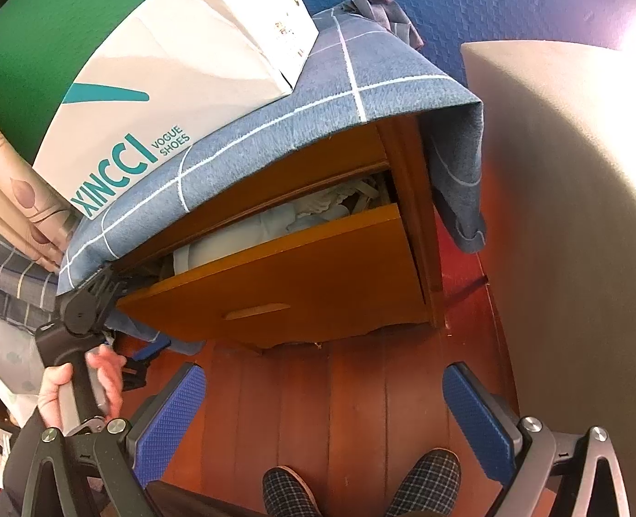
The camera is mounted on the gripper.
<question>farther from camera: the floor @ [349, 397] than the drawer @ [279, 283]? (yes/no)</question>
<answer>Yes</answer>
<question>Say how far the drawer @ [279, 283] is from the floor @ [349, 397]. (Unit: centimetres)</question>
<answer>35.2 centimetres</answer>
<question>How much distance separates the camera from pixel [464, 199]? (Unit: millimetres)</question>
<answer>166 millimetres</answer>
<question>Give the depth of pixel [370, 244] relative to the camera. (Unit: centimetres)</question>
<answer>21.1 centimetres</answer>
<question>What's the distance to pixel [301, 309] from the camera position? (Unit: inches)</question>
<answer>12.4 inches</answer>
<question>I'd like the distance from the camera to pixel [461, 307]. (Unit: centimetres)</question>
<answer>50.1 centimetres</answer>
